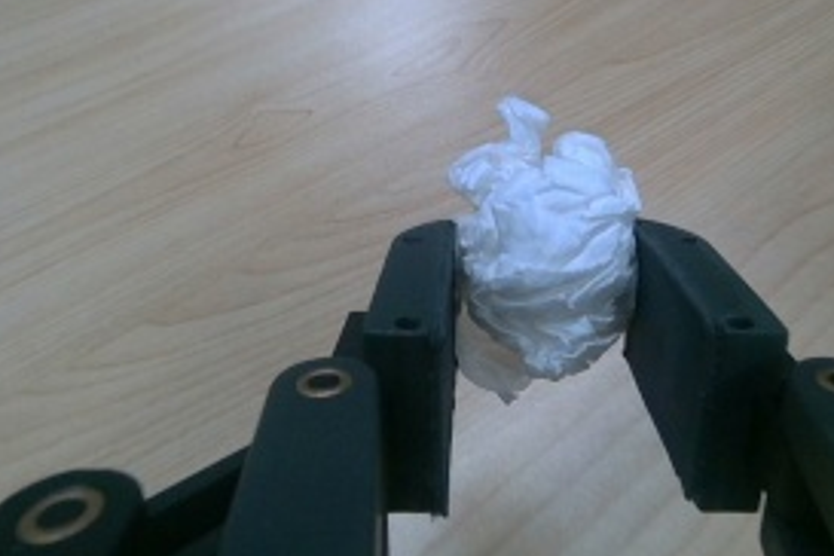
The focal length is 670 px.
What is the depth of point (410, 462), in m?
0.08
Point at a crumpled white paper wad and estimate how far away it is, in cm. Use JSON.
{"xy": [545, 245], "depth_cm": 9.5}
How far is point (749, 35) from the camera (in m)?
0.30
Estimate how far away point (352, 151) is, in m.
0.24
